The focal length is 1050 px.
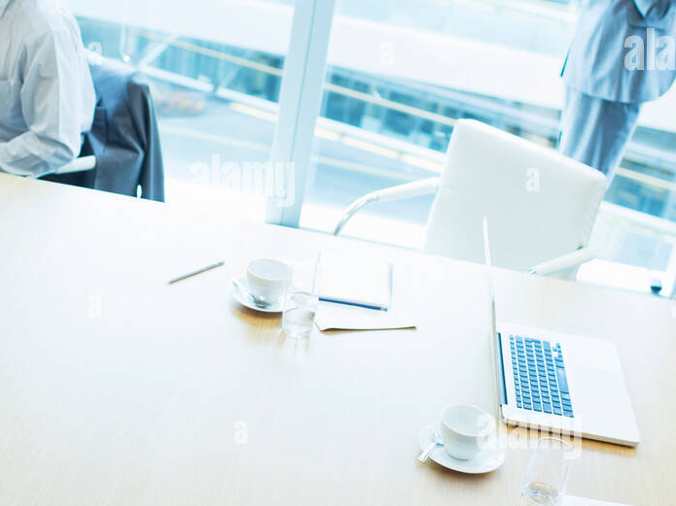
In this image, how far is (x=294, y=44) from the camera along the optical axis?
154 inches

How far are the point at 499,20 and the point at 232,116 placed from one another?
1.10 metres

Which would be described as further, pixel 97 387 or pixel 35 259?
pixel 35 259

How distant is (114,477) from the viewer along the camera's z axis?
151 cm

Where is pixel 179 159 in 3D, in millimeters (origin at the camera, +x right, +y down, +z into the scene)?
(-655, -386, 4285)

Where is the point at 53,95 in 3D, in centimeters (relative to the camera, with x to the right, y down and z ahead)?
(-76, -42, 273)

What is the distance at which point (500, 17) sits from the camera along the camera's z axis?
392cm

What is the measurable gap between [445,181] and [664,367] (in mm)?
911

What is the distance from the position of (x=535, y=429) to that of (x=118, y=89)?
1655 mm

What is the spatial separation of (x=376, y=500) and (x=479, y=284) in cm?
81

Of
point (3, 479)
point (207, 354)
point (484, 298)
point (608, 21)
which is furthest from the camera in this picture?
point (608, 21)

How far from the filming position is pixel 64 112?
2.73 meters

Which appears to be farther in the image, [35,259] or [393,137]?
[393,137]

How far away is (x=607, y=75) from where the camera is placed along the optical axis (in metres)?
3.45

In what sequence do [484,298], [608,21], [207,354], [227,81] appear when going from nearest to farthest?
[207,354]
[484,298]
[608,21]
[227,81]

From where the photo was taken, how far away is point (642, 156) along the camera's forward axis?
4.08 metres

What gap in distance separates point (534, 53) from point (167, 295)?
2.37m

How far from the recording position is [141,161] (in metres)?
2.95

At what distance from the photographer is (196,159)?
427 centimetres

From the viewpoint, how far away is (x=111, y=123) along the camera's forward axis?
9.62 ft

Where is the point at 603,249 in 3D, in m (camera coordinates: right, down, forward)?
(1.05, -0.02, 4.28)

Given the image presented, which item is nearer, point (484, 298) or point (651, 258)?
point (484, 298)

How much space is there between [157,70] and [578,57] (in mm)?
1628
